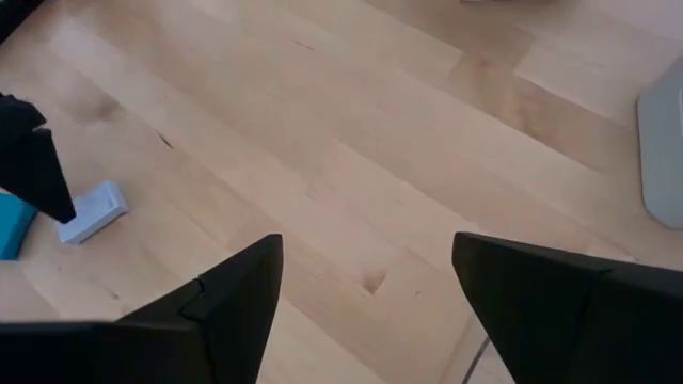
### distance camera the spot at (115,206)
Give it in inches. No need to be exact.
13

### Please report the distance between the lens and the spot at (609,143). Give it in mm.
286

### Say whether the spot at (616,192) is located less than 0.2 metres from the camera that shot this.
No.

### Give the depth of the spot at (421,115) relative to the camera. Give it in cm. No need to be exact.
32

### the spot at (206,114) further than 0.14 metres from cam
Yes.

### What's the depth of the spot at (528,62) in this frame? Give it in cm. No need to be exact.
32

